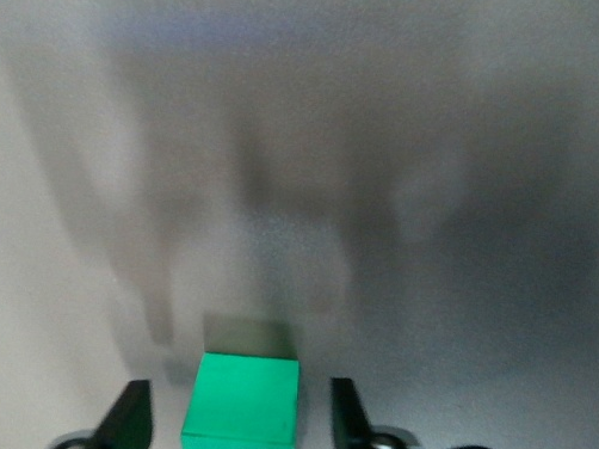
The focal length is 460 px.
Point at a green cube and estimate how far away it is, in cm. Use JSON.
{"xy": [238, 434], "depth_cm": 13.7}
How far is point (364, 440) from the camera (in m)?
0.116
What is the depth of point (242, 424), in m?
0.140
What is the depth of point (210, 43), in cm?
11.5
